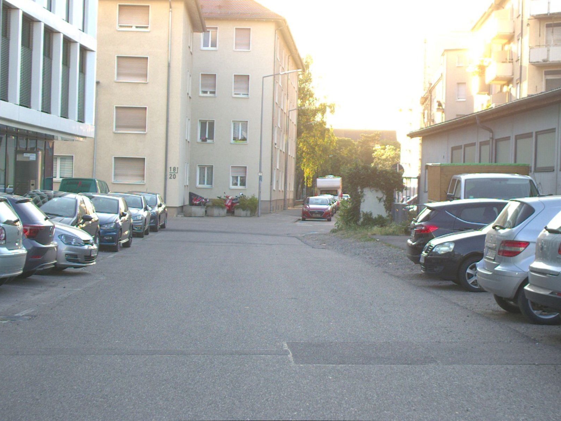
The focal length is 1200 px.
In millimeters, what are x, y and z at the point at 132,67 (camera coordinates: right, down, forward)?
(-8120, -7776, 65898)

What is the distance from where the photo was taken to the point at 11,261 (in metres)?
17.0

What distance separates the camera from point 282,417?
8.25 metres

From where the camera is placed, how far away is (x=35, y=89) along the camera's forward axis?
3873 cm

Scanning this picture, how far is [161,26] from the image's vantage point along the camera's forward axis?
65579 millimetres

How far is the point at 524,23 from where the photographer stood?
78499mm

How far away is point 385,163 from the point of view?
4777 centimetres

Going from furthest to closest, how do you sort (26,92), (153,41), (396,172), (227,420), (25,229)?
1. (153,41)
2. (396,172)
3. (26,92)
4. (25,229)
5. (227,420)

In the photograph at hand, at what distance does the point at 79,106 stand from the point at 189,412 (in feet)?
123

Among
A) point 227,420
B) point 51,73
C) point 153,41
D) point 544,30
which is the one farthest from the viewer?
point 544,30

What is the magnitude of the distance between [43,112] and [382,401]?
3150cm

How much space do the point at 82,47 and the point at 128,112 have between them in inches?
834

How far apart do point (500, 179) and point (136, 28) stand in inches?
1669

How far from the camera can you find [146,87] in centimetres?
6562

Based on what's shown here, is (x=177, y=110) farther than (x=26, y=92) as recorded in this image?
Yes

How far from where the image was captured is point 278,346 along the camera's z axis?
11.9 meters

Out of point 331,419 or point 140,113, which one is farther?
point 140,113

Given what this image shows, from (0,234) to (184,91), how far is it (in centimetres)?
4926

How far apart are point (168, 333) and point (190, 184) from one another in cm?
5411

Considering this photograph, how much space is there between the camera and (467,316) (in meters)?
15.0

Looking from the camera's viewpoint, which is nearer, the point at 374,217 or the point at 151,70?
the point at 374,217

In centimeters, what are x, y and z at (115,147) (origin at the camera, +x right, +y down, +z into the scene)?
(-903, -343, 6570)

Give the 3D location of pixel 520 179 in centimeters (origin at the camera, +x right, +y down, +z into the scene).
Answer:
(504, -65, 2526)
